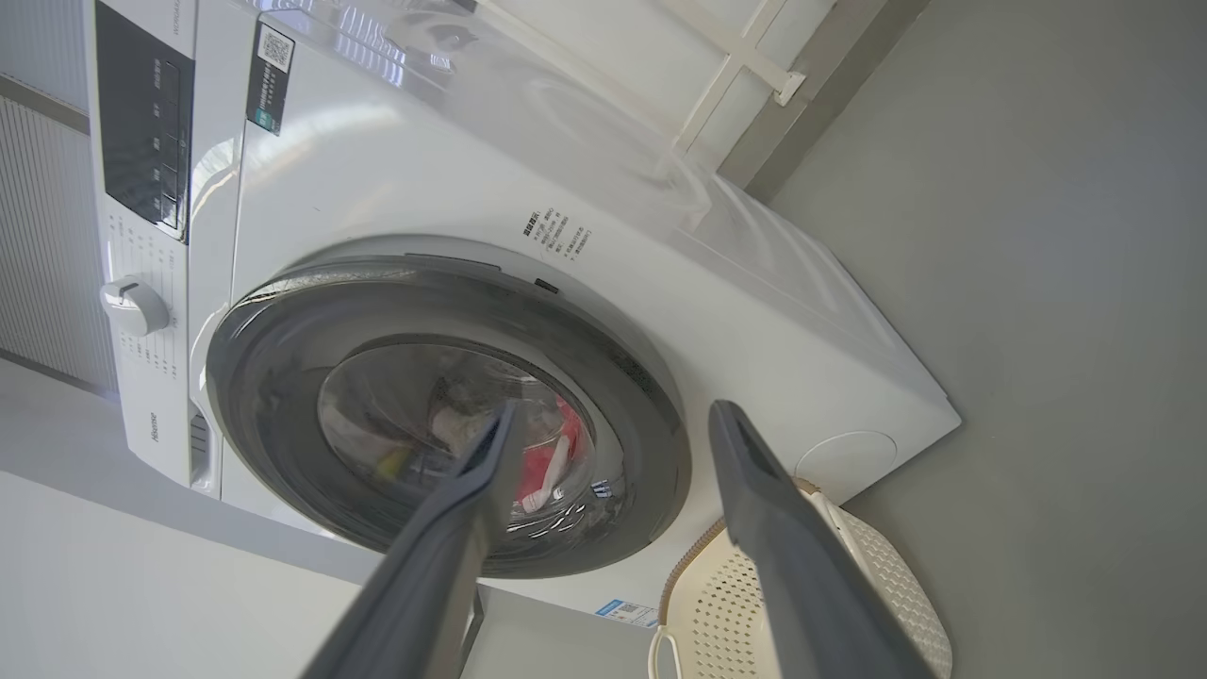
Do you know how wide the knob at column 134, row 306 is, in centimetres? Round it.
5 cm
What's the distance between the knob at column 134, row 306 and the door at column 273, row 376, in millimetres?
138 mm
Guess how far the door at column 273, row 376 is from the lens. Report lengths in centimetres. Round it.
39 cm
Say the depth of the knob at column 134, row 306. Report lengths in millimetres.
380 mm
